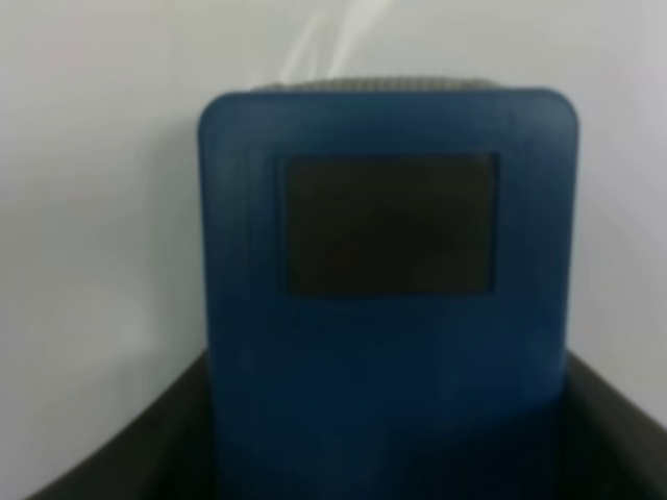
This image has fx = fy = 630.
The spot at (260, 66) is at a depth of 13cm.
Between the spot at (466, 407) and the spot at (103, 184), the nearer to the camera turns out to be the spot at (466, 407).
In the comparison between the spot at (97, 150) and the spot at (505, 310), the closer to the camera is the spot at (505, 310).
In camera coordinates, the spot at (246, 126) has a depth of 8cm.
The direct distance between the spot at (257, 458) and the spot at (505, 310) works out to 4cm.
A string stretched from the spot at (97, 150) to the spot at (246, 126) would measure 7cm.
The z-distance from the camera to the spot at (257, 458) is 9cm.
